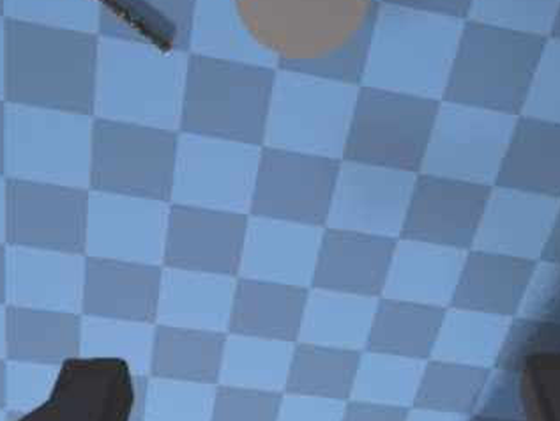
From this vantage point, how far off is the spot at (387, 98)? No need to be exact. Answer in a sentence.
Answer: Looking through the camera, the spot at (387, 98) is about 316 mm away.
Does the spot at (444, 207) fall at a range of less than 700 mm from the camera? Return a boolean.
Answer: True
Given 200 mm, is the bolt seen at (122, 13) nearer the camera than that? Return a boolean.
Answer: False
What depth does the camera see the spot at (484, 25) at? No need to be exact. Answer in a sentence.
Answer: The distance from the camera to the spot at (484, 25) is 300 mm.
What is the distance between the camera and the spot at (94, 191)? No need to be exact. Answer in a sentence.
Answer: Seen from the camera, the spot at (94, 191) lies at a depth of 340 mm.
